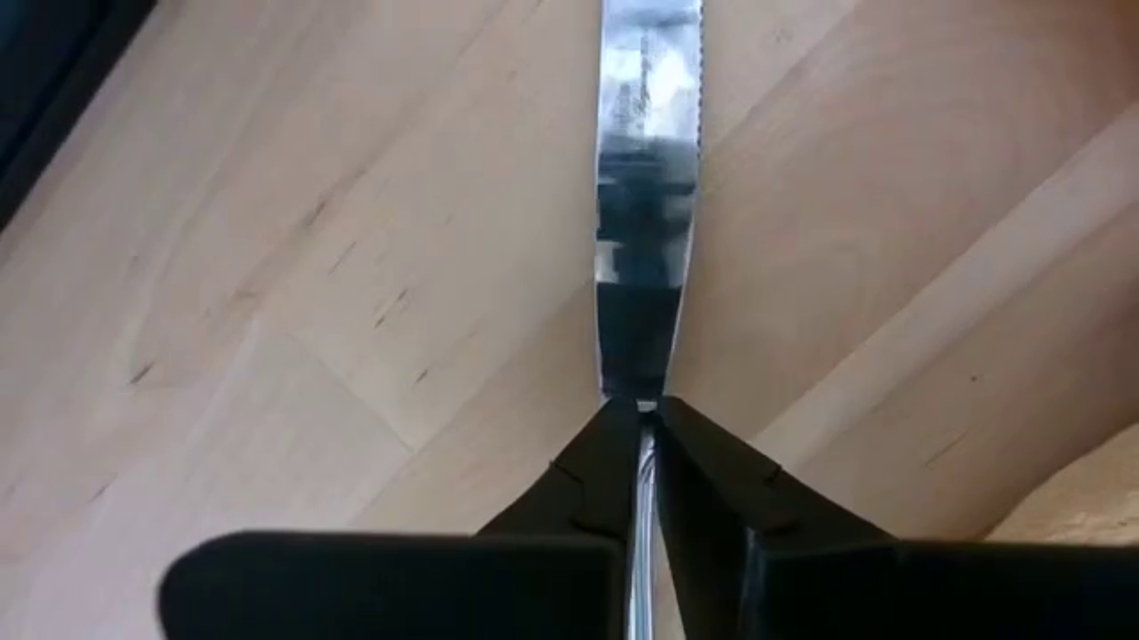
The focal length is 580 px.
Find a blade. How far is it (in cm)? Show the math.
Position in the image: (650, 27)
Edge pixels: (599, 199), (695, 202)
Size in pixels = √((695 - 599)² + (202 - 199)²) = 96 px
Actual size ≈ 1.7 cm
Depth = focal length · actual size / size in pixels = 580 · 1.7 / 96 = 10.3 cm
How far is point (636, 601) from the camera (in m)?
0.119
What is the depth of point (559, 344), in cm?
11.6
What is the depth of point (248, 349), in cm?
12.3
